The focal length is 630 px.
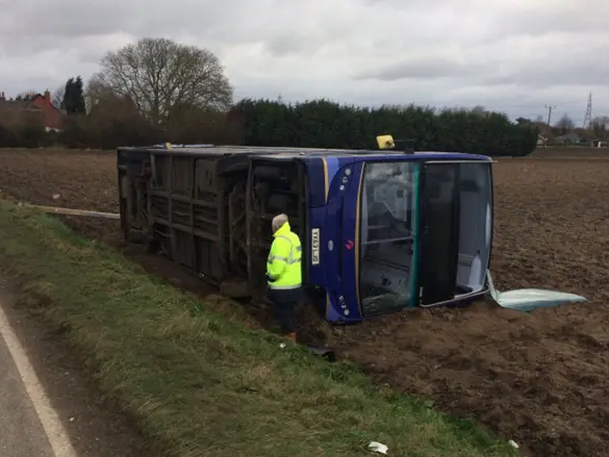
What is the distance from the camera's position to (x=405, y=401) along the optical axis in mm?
5268

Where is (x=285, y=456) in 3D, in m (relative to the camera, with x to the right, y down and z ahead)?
(-0.11, 1.36, 3.79)

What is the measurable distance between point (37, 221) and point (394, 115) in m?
53.0

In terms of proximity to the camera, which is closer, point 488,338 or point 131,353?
point 131,353

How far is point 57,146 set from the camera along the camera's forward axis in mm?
57063

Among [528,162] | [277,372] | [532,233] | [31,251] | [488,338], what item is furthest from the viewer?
[528,162]

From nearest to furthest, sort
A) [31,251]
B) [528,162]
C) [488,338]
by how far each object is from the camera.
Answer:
[488,338]
[31,251]
[528,162]

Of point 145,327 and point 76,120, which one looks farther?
point 76,120

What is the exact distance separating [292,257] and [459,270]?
2.97 m

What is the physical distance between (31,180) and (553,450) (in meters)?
26.0

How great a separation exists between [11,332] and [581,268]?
901 centimetres

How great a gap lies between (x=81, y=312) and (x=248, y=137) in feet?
180

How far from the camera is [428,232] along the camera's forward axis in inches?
299

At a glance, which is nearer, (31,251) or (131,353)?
(131,353)

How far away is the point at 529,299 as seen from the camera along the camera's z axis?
8721 millimetres

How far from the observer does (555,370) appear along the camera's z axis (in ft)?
19.0

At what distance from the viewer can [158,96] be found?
2472 inches

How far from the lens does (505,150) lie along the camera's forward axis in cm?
6429

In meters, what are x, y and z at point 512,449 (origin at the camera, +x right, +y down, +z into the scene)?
(1.48, 1.57, 4.53)

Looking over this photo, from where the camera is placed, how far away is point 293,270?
682 centimetres

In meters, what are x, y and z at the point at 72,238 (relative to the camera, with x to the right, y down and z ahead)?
(-4.43, 0.20, 12.02)

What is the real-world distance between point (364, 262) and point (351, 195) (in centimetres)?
103

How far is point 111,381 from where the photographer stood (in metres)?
5.06
